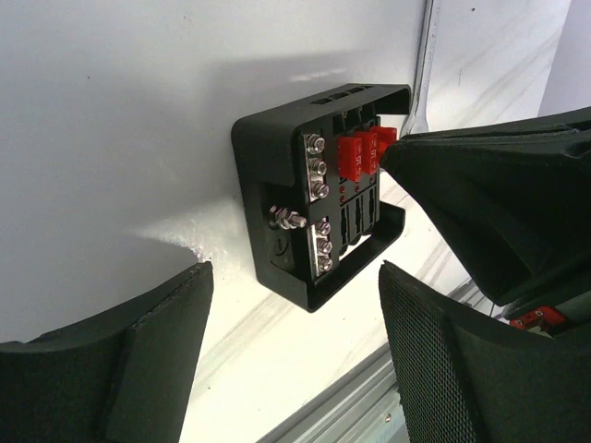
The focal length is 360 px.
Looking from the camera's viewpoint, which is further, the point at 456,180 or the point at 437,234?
the point at 437,234

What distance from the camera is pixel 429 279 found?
38.4 cm

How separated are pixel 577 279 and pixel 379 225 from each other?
103 mm

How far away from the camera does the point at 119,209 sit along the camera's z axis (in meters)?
0.12

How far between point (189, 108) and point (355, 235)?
0.10m

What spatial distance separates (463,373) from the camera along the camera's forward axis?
0.240 ft

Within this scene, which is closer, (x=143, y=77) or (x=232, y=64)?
(x=143, y=77)

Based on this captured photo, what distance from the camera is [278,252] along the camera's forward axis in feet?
0.51

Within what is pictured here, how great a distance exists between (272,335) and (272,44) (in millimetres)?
148

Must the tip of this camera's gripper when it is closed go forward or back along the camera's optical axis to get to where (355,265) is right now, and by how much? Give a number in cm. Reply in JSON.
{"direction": "forward", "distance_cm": 3.1}

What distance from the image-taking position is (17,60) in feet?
0.30

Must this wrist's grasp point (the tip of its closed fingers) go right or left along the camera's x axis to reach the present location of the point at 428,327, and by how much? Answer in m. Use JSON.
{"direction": "right", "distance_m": 0.040}

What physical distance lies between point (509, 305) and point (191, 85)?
14.4 cm

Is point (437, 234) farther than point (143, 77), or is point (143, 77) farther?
point (437, 234)

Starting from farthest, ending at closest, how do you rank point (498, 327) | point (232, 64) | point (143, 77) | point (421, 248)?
1. point (421, 248)
2. point (232, 64)
3. point (143, 77)
4. point (498, 327)

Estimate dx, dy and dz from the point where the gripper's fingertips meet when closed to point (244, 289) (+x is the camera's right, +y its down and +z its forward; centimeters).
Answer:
(-1.8, 1.4, 2.7)

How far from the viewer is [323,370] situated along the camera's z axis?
262 mm

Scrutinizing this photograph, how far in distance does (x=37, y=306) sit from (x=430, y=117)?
268mm

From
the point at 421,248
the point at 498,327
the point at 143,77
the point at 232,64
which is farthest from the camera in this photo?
the point at 421,248

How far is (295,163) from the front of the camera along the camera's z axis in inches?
5.08

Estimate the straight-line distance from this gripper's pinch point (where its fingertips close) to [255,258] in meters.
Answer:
0.03

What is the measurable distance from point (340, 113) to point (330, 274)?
7.3cm

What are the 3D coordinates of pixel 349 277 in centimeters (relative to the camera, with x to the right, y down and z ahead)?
(2.6, 2.6, 17.4)

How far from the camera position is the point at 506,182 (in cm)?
12.9

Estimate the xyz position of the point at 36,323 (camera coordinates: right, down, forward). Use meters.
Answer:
(-0.081, 0.031, 0.112)

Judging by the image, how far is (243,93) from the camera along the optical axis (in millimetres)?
144

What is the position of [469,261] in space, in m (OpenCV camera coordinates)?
(0.073, 0.016, 0.151)
